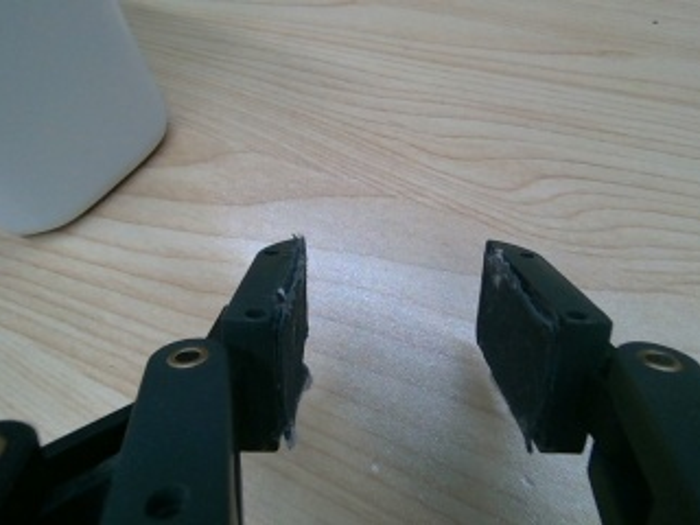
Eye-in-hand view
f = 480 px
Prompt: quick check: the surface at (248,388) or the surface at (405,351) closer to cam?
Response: the surface at (248,388)

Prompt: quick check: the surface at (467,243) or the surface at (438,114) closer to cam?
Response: the surface at (467,243)

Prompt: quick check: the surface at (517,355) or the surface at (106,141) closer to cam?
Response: the surface at (517,355)

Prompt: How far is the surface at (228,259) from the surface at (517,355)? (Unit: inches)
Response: roughly 3.5 inches

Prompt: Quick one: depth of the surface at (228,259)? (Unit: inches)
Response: roughly 5.6 inches

